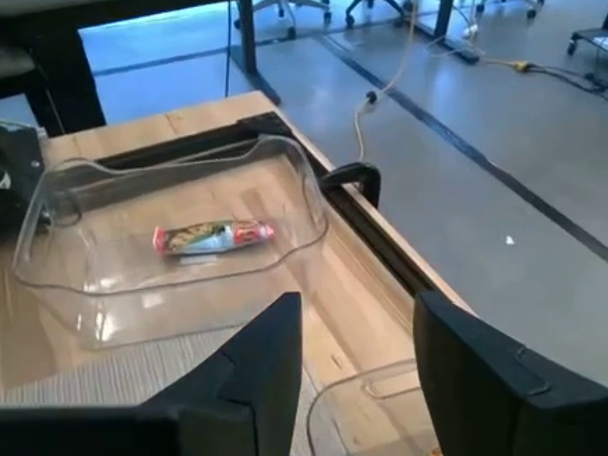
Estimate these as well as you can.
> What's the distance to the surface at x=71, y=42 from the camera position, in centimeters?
Around 75.6 cm
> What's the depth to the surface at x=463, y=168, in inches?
Around 81.4 in
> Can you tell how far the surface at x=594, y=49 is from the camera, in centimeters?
Around 302.2 cm
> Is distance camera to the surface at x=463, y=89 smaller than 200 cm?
No
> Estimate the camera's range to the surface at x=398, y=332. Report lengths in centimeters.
Around 44.4 cm
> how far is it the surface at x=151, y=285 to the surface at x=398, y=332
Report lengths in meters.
Around 0.258 m
